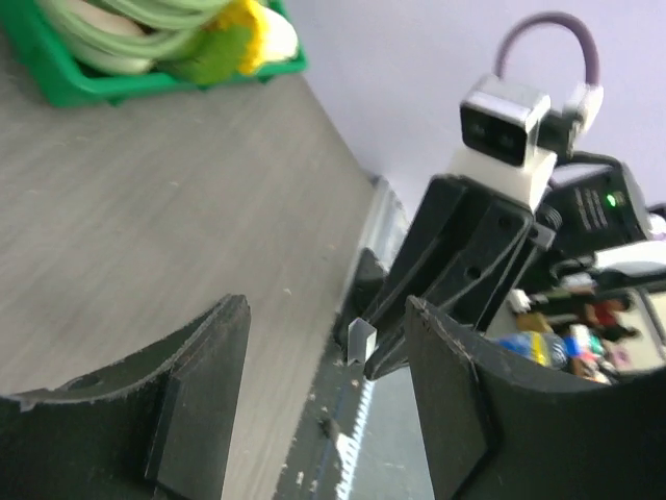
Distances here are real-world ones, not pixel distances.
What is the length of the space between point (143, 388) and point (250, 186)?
46.5 centimetres

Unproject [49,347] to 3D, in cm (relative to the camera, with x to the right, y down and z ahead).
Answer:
(-20.9, 7.0, 29.6)

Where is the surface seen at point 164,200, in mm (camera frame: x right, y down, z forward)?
(-169, -52, 407)

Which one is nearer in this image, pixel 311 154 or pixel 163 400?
pixel 163 400

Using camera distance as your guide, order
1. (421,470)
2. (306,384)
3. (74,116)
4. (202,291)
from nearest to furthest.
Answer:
(74,116) → (202,291) → (306,384) → (421,470)

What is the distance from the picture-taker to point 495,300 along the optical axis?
0.835ft

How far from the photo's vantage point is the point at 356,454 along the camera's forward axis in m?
0.558

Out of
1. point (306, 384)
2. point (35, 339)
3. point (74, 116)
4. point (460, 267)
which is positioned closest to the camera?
point (460, 267)

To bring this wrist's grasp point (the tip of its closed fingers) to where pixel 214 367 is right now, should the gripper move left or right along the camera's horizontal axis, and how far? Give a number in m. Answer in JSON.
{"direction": "left", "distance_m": 0.027}

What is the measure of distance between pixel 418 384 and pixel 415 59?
0.667 m

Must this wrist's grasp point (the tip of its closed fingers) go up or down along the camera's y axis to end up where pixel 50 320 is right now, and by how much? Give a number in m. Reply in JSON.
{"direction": "down", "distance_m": 0.032}

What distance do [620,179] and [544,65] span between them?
1.440 ft

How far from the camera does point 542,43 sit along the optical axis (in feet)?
1.925

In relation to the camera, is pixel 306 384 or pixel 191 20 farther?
pixel 306 384

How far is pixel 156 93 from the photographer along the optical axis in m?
0.428

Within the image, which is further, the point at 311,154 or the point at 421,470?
the point at 421,470

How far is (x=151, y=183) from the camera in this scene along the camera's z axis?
1.305 feet

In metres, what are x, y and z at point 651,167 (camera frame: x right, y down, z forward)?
(0.507, -0.135, 0.644)

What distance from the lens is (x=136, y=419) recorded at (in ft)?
0.208

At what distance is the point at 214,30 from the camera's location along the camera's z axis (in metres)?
0.380

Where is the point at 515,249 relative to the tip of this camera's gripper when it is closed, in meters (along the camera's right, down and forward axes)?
(0.105, -0.020, 0.079)

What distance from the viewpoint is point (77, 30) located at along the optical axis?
31.5 cm

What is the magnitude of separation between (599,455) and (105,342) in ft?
1.175

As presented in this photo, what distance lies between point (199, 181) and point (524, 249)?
1.123 feet

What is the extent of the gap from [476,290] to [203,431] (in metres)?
0.189

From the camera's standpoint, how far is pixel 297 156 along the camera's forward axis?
0.614 m

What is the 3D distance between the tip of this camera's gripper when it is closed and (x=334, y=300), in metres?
0.460
